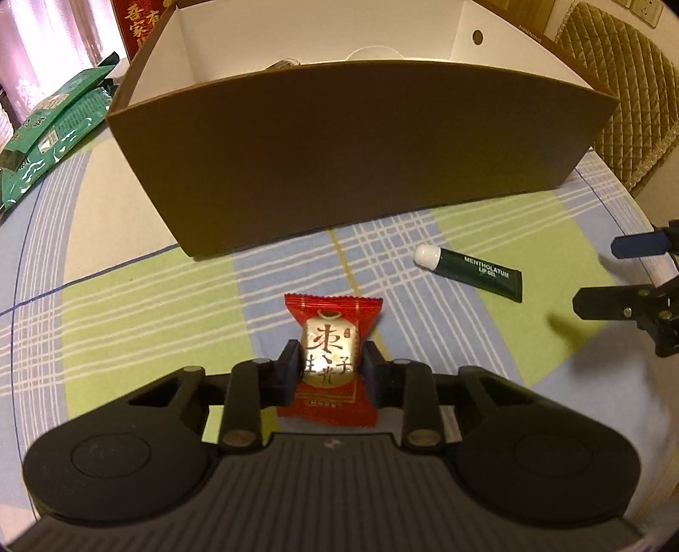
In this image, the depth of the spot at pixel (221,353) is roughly 17.2 cm.
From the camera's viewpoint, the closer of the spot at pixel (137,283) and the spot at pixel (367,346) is the spot at pixel (367,346).
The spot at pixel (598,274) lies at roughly 20.3 cm from the camera.
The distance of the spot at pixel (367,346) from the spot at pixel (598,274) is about 23.0 cm.
